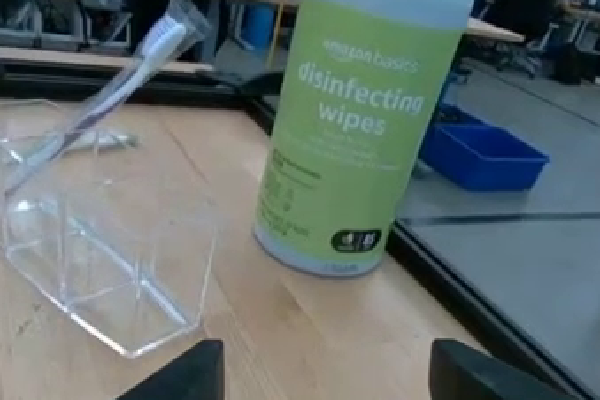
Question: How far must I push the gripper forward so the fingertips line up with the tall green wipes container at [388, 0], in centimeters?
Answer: 25.6

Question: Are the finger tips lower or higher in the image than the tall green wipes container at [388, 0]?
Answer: lower

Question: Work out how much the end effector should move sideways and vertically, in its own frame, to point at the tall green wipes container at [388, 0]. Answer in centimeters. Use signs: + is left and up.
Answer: -5.5, 8.1

